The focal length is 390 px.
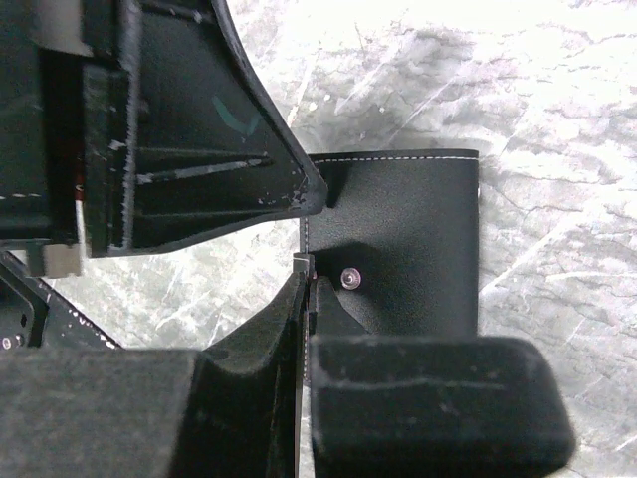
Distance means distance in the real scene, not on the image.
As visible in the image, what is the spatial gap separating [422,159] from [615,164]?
72 mm

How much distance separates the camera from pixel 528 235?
0.159m

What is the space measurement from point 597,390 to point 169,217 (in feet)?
0.563

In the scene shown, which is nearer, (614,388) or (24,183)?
(24,183)

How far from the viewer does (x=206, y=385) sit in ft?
0.118

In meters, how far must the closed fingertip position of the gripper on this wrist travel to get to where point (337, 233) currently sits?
0.026

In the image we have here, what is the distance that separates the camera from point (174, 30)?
9.0 centimetres

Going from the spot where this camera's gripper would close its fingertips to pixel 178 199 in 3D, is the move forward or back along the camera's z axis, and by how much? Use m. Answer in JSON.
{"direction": "back", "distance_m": 0.035}

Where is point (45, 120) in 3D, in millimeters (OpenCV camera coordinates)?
(-54, -22, 74)

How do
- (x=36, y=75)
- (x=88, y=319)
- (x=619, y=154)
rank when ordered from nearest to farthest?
(x=36, y=75) → (x=619, y=154) → (x=88, y=319)

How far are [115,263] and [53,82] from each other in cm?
21.4

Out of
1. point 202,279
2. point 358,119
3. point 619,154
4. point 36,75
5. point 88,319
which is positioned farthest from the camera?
point 88,319

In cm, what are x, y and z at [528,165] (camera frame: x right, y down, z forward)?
(8.2, -2.8, 15.7)

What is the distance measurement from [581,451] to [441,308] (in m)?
0.083

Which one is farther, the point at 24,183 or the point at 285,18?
the point at 285,18

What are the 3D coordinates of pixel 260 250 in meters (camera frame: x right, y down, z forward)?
(-0.036, 0.008, 0.214)

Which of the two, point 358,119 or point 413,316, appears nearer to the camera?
point 413,316

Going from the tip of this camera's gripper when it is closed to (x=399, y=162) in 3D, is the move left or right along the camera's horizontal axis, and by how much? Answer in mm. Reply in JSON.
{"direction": "right", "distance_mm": 32}

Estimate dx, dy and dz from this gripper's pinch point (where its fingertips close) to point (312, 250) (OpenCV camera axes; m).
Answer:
(-0.003, -0.011, 0.021)

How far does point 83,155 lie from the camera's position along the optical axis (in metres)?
0.085

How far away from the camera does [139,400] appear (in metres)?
0.031

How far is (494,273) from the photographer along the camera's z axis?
0.166 meters

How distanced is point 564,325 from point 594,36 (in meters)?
0.111

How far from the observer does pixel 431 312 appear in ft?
0.506

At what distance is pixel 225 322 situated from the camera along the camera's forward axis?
22.8 centimetres

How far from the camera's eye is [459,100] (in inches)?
6.55

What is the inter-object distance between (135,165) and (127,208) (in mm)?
11
